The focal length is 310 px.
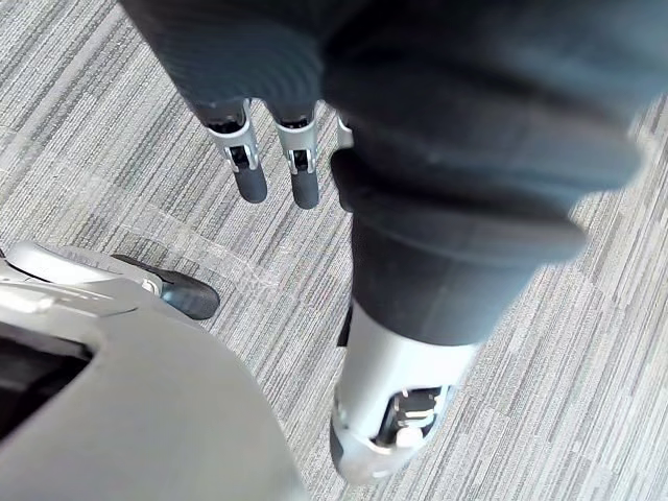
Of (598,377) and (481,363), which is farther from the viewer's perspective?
(598,377)

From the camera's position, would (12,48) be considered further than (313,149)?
Yes

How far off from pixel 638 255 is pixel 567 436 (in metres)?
0.622

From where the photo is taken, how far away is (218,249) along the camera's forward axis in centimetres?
55.6

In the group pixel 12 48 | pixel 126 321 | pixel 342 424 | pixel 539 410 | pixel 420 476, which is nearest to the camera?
pixel 342 424

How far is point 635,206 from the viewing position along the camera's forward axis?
1.008 m

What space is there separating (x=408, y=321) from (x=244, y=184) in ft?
0.442

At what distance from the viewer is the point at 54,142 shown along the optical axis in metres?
0.473

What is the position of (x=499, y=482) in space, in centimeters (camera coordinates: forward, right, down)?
(83.4, 40.7, 58.0)

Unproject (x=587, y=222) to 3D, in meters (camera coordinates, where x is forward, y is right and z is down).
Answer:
(0.913, 0.698, -0.111)

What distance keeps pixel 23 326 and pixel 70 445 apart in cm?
9.1

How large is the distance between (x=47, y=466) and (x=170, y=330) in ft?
0.389

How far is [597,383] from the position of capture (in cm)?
98.6

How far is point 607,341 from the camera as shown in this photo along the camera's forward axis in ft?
3.264

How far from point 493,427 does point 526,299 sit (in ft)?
1.112

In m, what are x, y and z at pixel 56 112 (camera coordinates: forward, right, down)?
(0.472, -0.432, -0.224)

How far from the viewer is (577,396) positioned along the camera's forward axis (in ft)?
3.112

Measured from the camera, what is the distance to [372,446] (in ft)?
0.322

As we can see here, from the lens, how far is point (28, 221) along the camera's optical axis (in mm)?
459

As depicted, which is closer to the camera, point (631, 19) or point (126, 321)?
point (631, 19)

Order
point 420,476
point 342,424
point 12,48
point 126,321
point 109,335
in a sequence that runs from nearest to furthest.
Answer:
point 342,424
point 109,335
point 126,321
point 12,48
point 420,476

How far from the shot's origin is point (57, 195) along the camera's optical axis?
0.475m

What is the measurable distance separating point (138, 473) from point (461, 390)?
79.3cm
